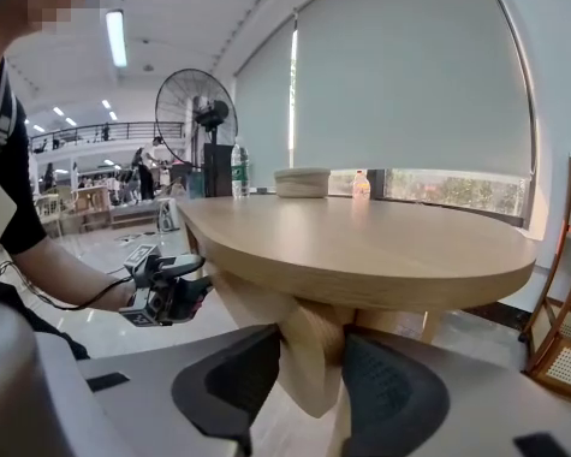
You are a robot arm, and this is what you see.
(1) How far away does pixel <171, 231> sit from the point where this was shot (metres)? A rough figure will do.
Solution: 2.34 m.
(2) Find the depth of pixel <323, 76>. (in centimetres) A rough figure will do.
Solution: 137 cm.
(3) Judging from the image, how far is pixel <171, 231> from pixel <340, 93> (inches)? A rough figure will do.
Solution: 100 in.
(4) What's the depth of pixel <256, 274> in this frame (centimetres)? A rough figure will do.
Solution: 9 cm.
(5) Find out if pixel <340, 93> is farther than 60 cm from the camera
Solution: Yep.
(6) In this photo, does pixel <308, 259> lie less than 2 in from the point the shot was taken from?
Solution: Nope.
